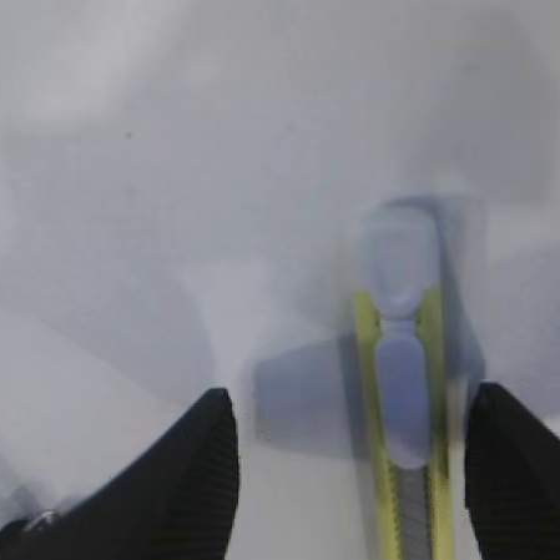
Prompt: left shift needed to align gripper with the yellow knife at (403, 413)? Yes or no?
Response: no

